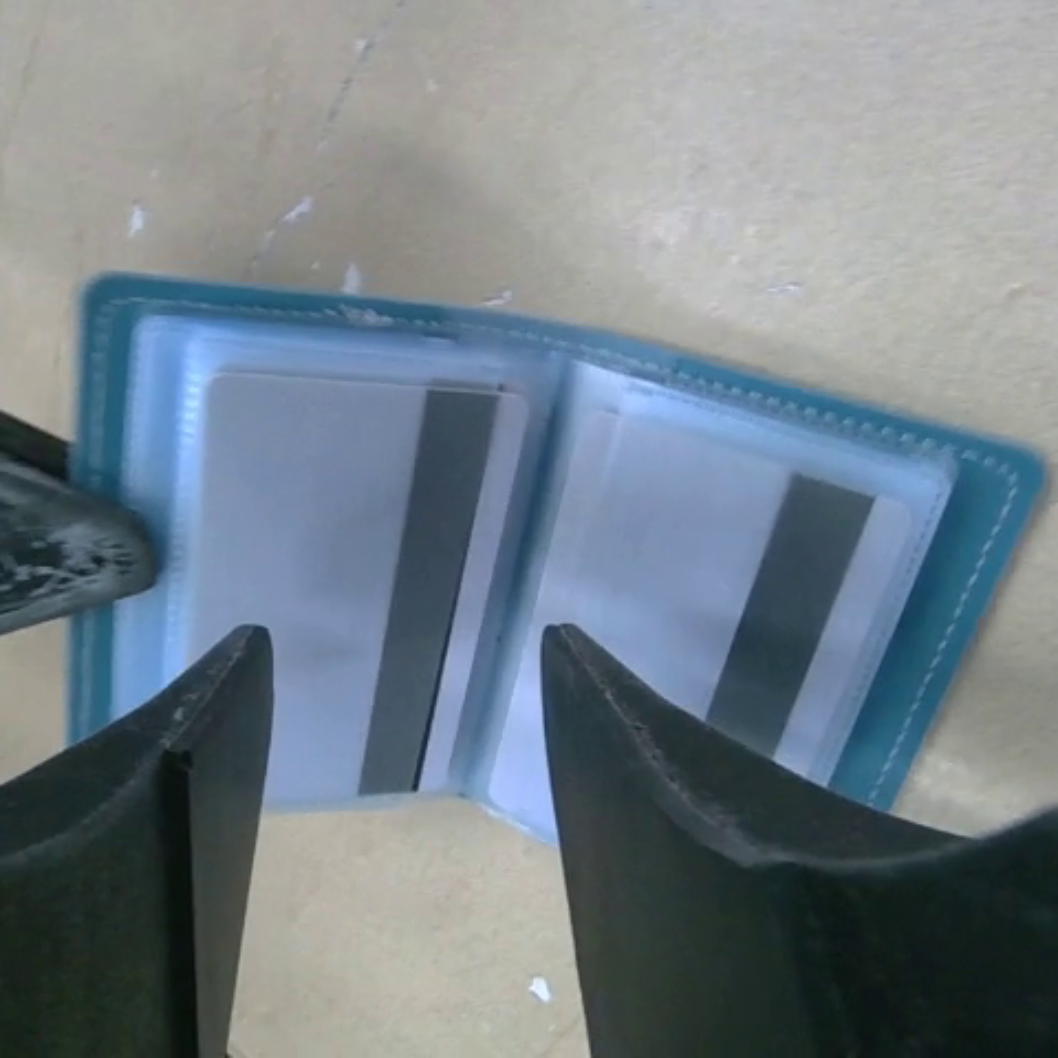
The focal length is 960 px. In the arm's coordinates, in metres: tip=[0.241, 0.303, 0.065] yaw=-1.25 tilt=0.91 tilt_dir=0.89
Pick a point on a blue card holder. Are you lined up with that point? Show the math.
Blue card holder: pixel (426, 479)
Going straight down, the gripper lands at: (514, 601)
Gap right in the picture ~ -0.006 m
Gap up in the picture ~ 0.024 m
Picture right, in the arm's axes = (cos(yaw), sin(yaw)) = (cos(-1.25), sin(-1.25)) = (0.315, -0.949)
Picture up, in the arm's axes = (-sin(yaw), cos(yaw)) = (0.949, 0.315)
Move = gap right * picture right + gap up * picture up = -0.006 * (0.315, -0.949) + 0.024 * (0.949, 0.315) = (0.021, 0.013) m
New position = tip + move = (0.241, 0.303) + (0.021, 0.013) = (0.262, 0.316) m
Length of the move = sqrt(0.021**2 + 0.013**2) = 0.025 m
Lined up (within 0.02 m)? 0.025 >= 0.02, so no
